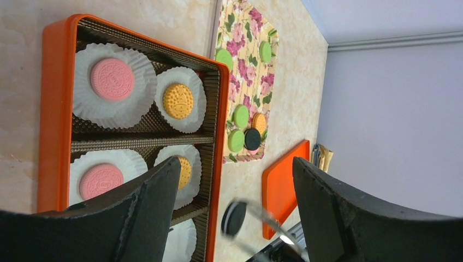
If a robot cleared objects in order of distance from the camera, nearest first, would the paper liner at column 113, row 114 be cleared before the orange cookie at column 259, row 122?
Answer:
Yes.
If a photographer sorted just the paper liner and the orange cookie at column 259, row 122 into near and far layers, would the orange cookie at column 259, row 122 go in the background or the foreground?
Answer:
The background.
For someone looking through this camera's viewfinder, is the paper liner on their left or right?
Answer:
Left.
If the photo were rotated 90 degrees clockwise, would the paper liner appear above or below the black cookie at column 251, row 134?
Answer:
Above.
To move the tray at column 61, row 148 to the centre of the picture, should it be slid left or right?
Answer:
Right.
